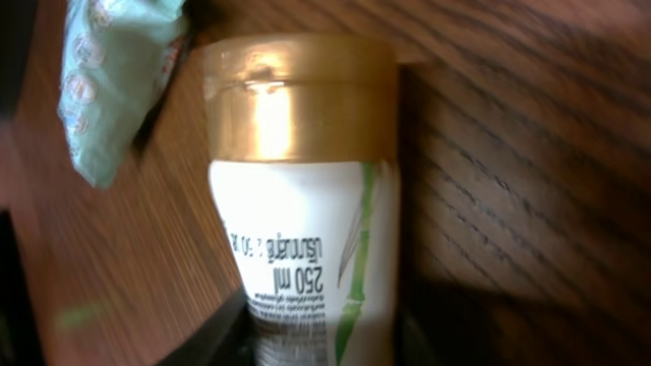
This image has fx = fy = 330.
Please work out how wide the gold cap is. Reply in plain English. The span of the gold cap from edge to edge is 2.5 cm.
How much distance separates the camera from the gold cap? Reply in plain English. In this image, the depth of the gold cap is roughly 6.5 cm.
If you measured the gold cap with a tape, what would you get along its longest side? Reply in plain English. Tip to tip, the gold cap measures about 4.4 cm.
